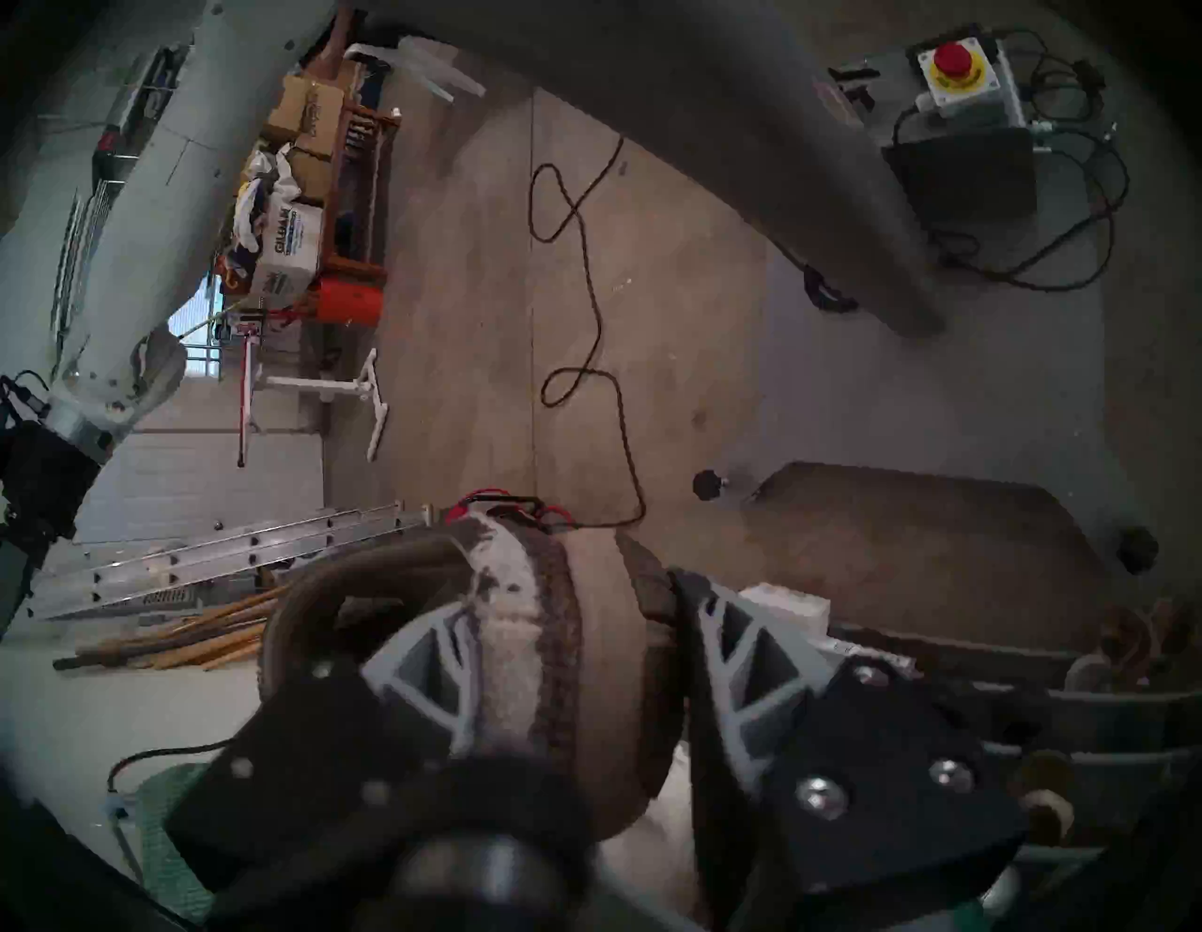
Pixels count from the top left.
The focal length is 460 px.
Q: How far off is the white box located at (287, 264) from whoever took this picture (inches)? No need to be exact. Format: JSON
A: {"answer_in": 88}
